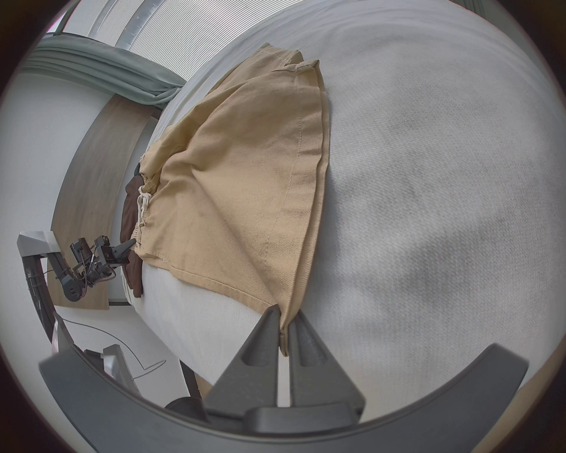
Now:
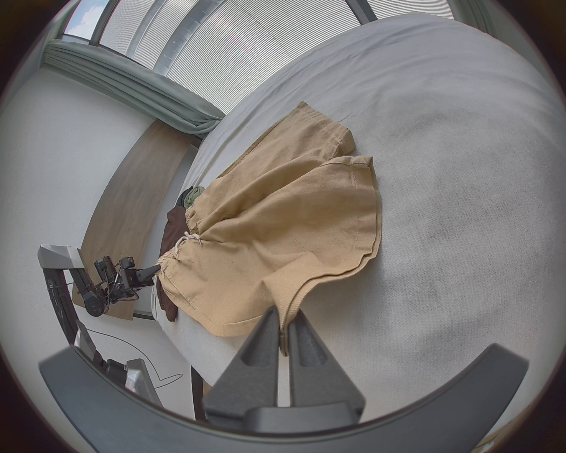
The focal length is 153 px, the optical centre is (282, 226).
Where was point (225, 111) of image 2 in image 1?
[186, 77]
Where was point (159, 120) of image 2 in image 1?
[117, 95]
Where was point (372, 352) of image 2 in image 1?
[335, 285]
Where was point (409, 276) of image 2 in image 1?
[372, 173]
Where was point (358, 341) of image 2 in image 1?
[313, 271]
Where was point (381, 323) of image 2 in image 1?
[341, 241]
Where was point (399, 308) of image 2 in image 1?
[364, 216]
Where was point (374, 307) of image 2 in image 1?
[329, 220]
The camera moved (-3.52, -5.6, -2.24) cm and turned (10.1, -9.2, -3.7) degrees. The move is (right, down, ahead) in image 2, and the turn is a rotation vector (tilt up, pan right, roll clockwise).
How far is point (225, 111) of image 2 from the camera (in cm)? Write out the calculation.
Match in image 1: (186, 77)
Lens distortion: too large to triangulate
Estimated depth ≈ 107.6 cm
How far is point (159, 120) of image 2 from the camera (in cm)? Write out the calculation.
Match in image 1: (117, 95)
Lens distortion: too large to triangulate
Estimated depth ≈ 90.0 cm
